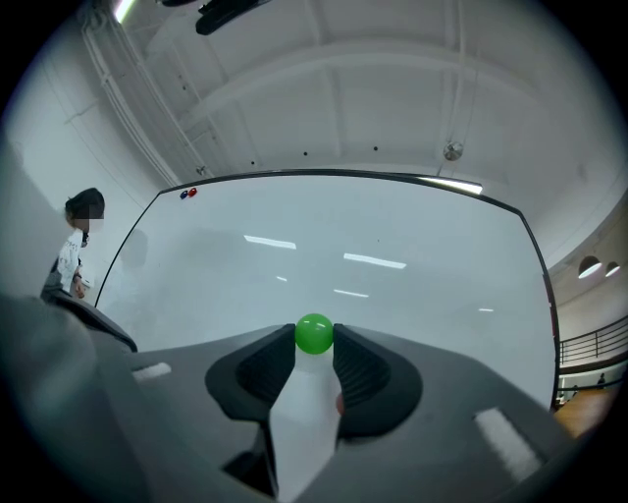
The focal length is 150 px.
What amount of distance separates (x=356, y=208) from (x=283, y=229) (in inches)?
4.20

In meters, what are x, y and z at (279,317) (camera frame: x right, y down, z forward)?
(-0.036, 0.069, 0.143)

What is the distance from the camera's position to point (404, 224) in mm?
177

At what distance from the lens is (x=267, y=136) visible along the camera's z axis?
1790 mm

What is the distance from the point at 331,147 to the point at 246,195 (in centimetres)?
206.1

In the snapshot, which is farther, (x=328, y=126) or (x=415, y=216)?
(x=328, y=126)

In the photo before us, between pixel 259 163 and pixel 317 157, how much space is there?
1.001 meters

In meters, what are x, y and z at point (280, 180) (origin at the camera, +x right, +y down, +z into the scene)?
(-0.065, -0.135, 0.263)

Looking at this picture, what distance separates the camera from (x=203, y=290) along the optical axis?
17.0 centimetres

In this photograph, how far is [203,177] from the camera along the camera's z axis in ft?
5.510

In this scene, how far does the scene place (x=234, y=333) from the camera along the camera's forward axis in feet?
0.458

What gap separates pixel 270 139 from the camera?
182.5 centimetres

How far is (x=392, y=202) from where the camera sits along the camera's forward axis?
0.198m

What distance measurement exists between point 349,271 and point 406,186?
183 millimetres

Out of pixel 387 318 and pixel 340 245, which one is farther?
pixel 340 245

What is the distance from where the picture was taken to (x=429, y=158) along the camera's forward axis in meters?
1.507

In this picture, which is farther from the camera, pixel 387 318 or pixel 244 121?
pixel 244 121

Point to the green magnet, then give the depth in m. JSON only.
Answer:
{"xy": [315, 334], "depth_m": 0.105}
